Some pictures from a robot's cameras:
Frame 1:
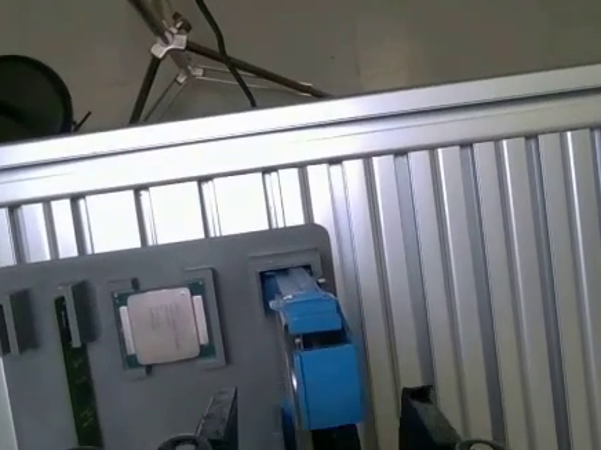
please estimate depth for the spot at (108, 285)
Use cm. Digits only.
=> 31.0
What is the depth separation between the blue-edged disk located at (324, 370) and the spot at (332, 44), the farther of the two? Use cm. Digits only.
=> 96.5
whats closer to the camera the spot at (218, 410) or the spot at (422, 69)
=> spot at (218, 410)
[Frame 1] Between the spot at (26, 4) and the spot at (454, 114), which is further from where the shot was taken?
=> spot at (26, 4)
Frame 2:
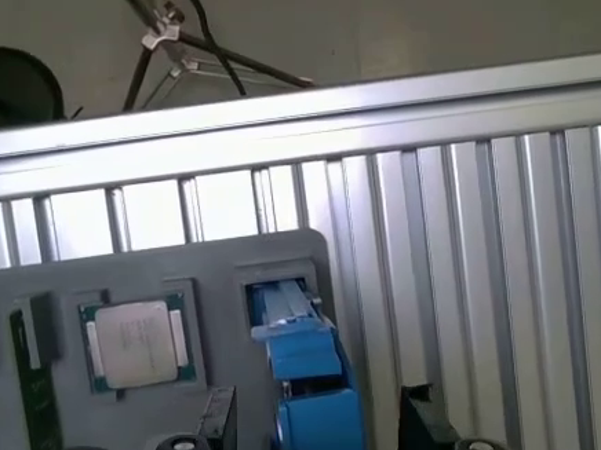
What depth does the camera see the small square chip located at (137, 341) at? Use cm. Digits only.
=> 26.6
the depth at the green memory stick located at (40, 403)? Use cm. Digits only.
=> 26.4
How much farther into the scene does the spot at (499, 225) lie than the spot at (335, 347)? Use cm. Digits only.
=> 14.3
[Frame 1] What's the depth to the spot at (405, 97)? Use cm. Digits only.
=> 32.8
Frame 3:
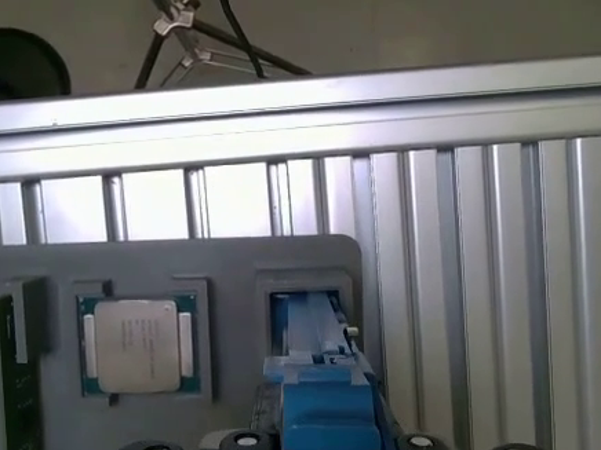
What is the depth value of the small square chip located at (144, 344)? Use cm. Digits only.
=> 23.6
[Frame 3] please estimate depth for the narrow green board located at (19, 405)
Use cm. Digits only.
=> 23.3
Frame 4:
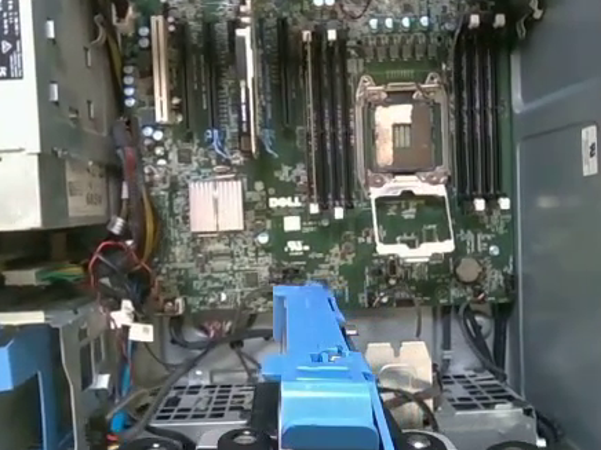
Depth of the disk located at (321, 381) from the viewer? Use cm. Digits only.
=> 11.2
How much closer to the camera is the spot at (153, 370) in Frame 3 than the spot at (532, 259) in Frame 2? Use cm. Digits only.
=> 6.0
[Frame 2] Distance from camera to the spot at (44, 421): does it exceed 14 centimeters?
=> Yes
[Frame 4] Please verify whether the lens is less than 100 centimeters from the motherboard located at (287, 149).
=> Yes
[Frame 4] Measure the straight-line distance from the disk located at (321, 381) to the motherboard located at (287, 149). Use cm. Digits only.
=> 35.6
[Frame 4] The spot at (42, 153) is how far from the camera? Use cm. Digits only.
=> 31.1
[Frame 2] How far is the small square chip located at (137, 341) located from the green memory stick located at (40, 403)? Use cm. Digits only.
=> 5.9
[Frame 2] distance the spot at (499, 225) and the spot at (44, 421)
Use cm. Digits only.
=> 25.9
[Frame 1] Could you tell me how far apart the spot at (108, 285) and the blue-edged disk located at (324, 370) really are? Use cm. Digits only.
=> 18.4
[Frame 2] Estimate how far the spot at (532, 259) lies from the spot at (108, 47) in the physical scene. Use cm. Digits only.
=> 100.8
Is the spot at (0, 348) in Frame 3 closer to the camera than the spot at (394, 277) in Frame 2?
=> Yes
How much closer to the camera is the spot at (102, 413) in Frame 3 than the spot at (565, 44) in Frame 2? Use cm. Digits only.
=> 87.2
